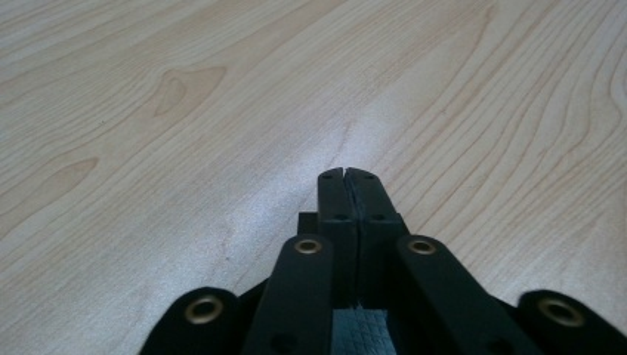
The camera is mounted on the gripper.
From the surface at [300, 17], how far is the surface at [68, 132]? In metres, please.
0.122 m
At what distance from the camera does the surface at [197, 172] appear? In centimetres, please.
12.6 cm
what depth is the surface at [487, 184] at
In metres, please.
0.125 m
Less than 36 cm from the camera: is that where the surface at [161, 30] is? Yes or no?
Yes
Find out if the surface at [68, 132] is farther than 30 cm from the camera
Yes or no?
No
